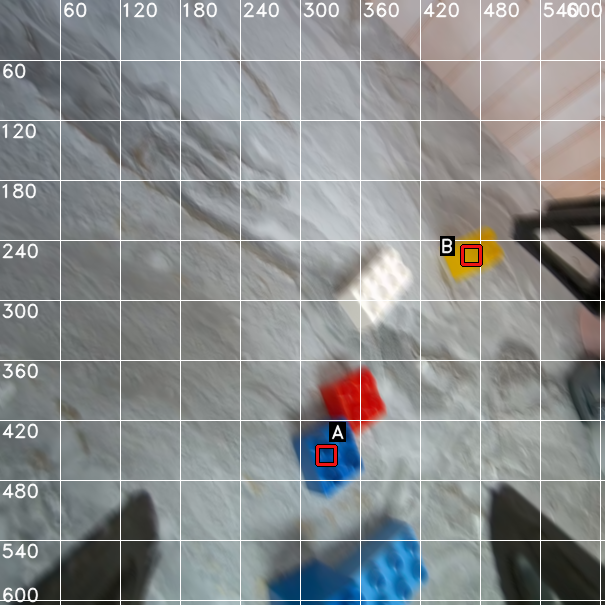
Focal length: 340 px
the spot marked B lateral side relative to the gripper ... right
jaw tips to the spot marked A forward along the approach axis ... 7 centimeters
